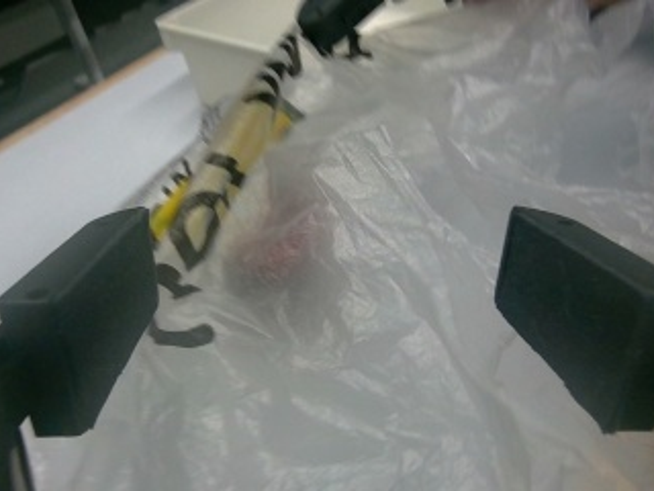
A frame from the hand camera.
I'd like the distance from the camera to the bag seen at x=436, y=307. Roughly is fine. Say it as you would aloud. Eleven inches
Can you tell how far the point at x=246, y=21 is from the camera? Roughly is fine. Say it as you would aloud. Eighteen inches
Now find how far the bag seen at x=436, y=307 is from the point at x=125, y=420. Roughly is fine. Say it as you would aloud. Seven inches
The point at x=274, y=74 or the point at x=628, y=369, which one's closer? The point at x=628, y=369
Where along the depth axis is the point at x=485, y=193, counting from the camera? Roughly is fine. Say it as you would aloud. Thirteen inches
